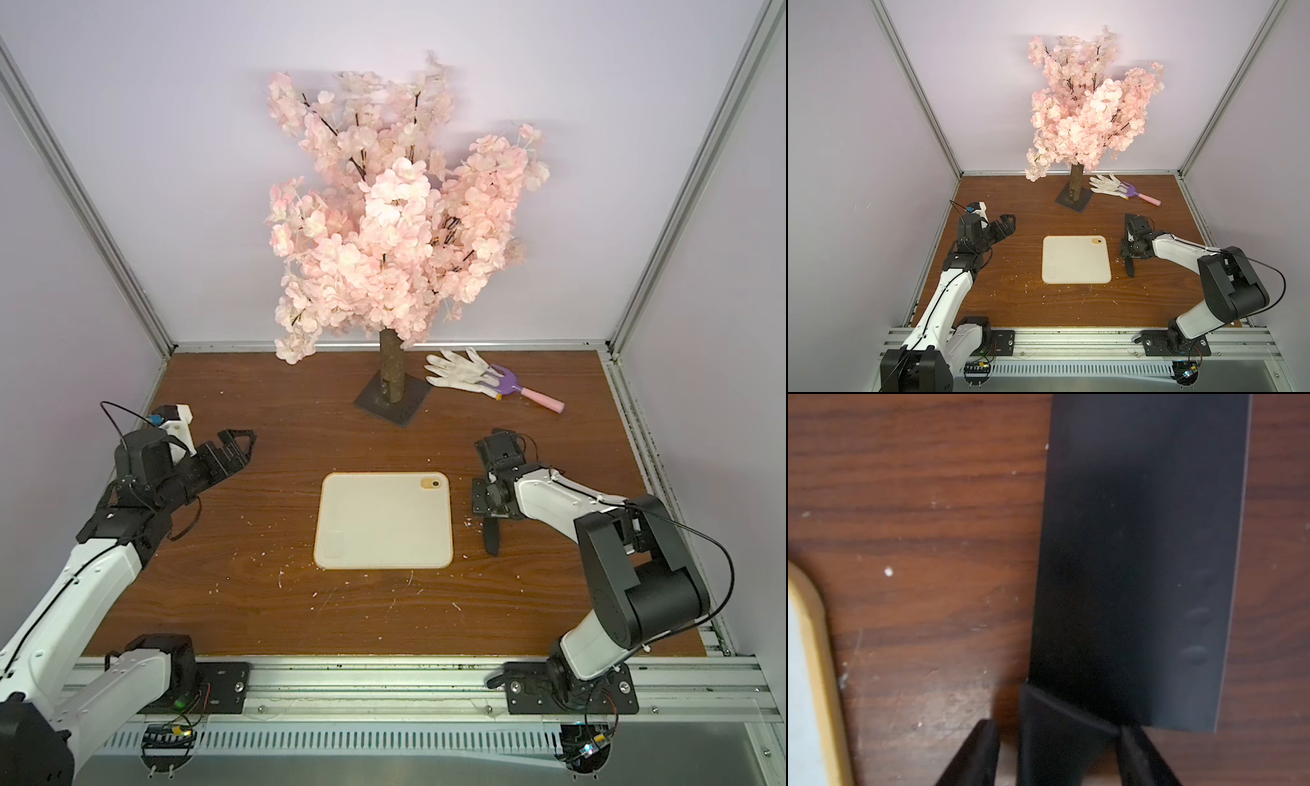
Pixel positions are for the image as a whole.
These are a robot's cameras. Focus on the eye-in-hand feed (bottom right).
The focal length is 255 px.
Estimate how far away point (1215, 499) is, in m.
0.090
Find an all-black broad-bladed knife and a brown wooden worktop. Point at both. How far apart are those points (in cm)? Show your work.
All-black broad-bladed knife: pixel (1138, 550), depth ≈ 9.1 cm
Brown wooden worktop: pixel (909, 470), depth ≈ 9.3 cm
Difference across the image ≈ 8.8 cm
Depth difference = 9.3 - 9.1 = 0.2 cm
Total distance = sqrt(difference across the image^2 + depth difference^2) = sqrt(8.8^2 + 0.2^2) = 8.8 cm
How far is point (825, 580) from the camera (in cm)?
9.7
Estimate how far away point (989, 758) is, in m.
0.084
